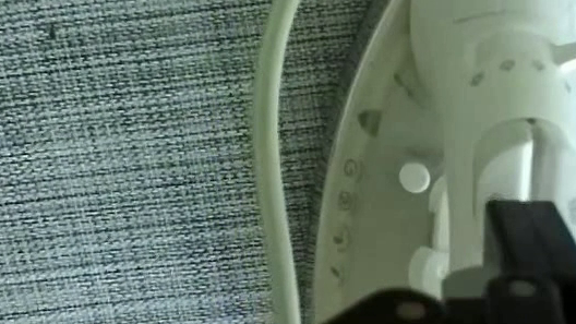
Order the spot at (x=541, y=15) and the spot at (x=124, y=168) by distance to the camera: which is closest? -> The spot at (x=541, y=15)
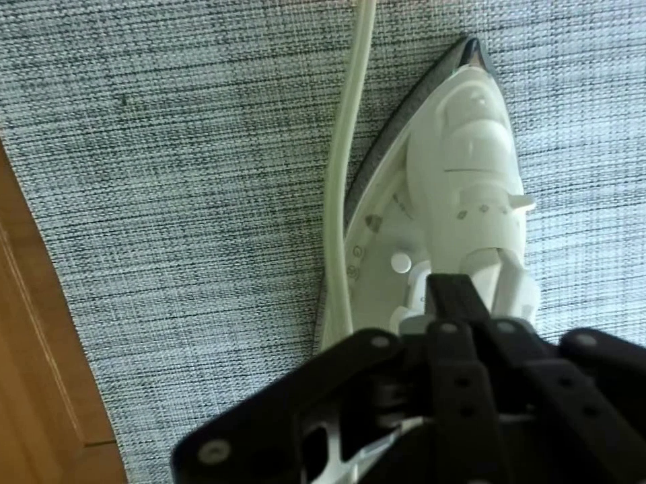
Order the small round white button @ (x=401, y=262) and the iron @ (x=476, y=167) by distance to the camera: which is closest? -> The iron
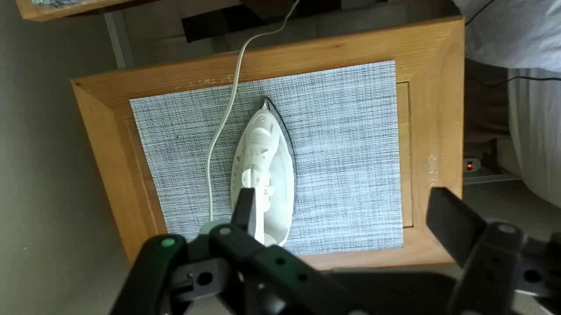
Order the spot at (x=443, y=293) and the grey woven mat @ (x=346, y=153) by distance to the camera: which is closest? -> The spot at (x=443, y=293)
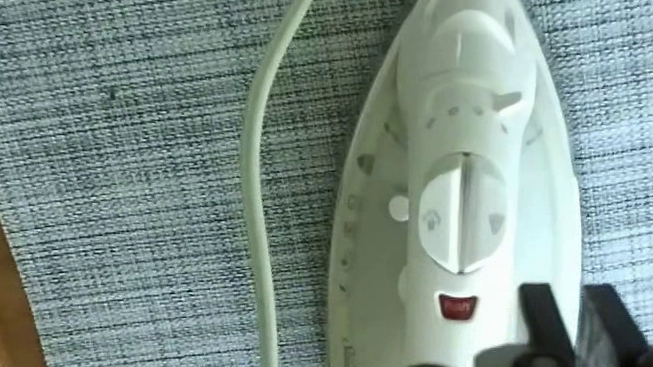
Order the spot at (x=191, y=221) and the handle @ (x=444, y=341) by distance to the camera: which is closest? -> The handle @ (x=444, y=341)
